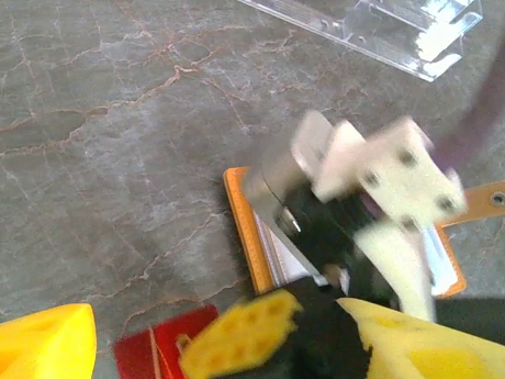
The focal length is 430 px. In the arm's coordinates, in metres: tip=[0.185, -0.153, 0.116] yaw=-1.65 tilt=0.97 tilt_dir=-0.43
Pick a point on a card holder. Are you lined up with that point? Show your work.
Card holder: pixel (245, 234)
Where the gripper would land, going straight down: (96, 343)
Error right in the picture ≈ 0.070 m
Error up in the picture ≈ 0.054 m
Picture right, in the arm's axes = (cos(yaw), sin(yaw)) = (cos(-1.65), sin(-1.65)) = (-0.079, -0.997)
Picture up, in the arm's axes = (-sin(yaw), cos(yaw)) = (0.997, -0.079)
Move = error right * picture right + error up * picture up = 0.070 * (-0.079, -0.997) + 0.054 * (0.997, -0.079) = (0.048, -0.074) m
Goal = tip + move = (0.185, -0.153) + (0.048, -0.074) = (0.233, -0.227) m
Distance to move = sqrt(0.048^2 + (-0.074)^2) = 0.088 m
Lined up (within 0.02 m)? 0.088 >= 0.02, so no
